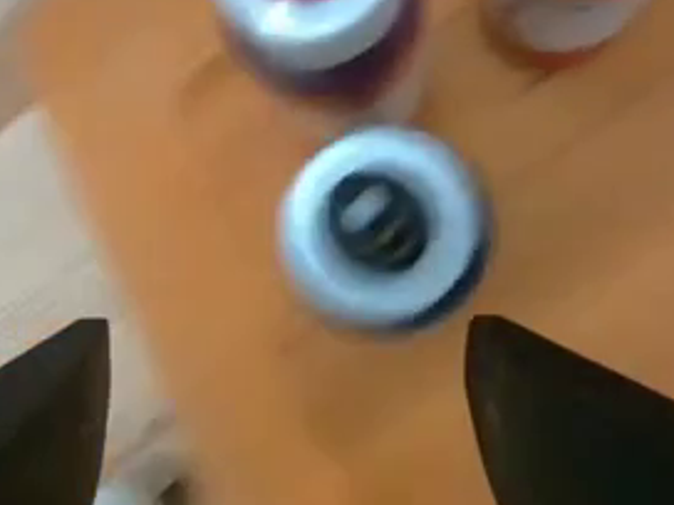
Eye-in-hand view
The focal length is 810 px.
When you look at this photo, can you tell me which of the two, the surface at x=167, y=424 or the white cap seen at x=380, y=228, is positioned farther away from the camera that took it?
I'd go with the surface at x=167, y=424.
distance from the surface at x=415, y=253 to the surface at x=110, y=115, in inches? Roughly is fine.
Approximately 5 inches.
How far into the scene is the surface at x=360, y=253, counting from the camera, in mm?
Estimated at 114 millimeters.
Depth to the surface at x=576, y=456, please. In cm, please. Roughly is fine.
Depth: 8 centimeters.
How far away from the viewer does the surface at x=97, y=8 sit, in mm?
Roughly 222 millimeters.
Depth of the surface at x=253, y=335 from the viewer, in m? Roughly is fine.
The surface at x=253, y=335 sits about 0.22 meters away.
